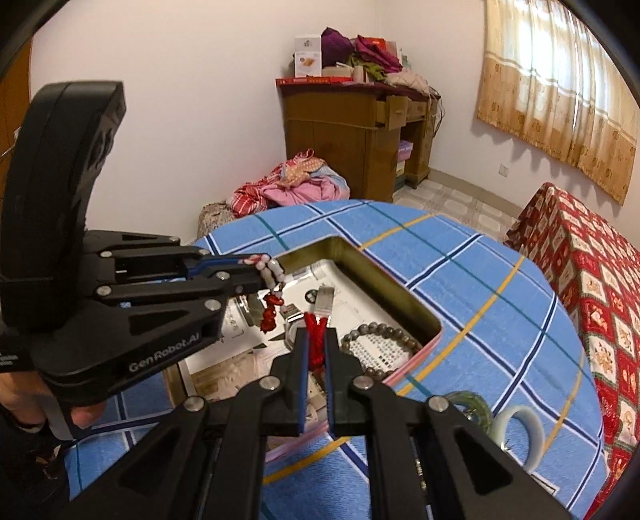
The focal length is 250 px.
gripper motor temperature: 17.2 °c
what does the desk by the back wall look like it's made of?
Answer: brown wood
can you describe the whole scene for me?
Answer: two black grippers are reaching over a round table covered with a blue striped cloth, where an open tin holds bracelets and other small items. behind it there's a cluttered brown desk against a white wall, with a pile of fabric beside it. on the right, a red patterned cloth covers another piece of furniture near a curtained window.
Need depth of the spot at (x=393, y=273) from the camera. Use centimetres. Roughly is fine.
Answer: 27
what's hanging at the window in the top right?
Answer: it's a cream and tan patterned curtain.
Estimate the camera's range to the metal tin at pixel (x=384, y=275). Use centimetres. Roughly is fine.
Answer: 21
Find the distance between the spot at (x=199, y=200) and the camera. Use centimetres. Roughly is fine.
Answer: 109
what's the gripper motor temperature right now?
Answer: the gripper motor is at 17.2 °c.
